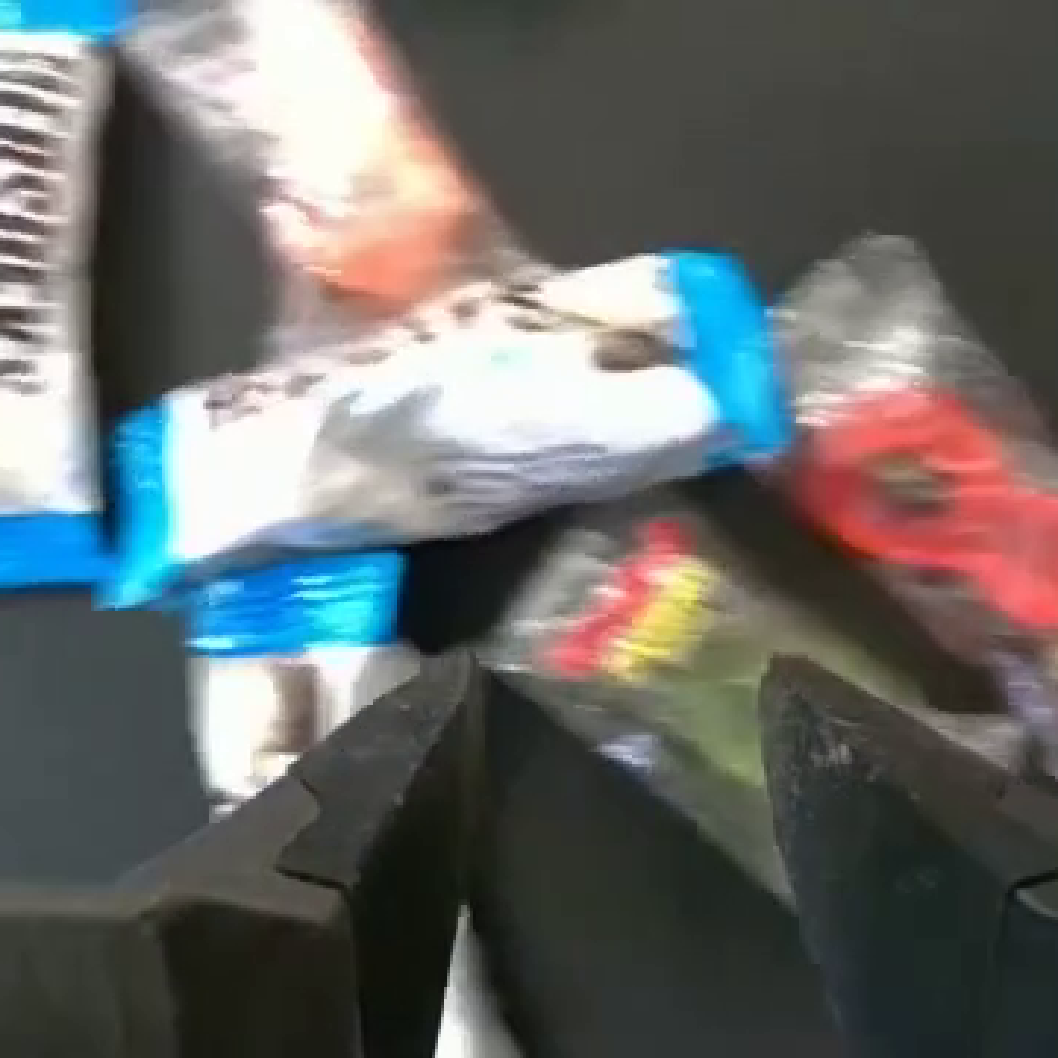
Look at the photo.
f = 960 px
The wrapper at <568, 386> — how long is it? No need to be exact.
0.09 metres
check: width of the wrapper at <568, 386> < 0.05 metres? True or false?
true
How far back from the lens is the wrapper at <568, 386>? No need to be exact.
0.12 metres
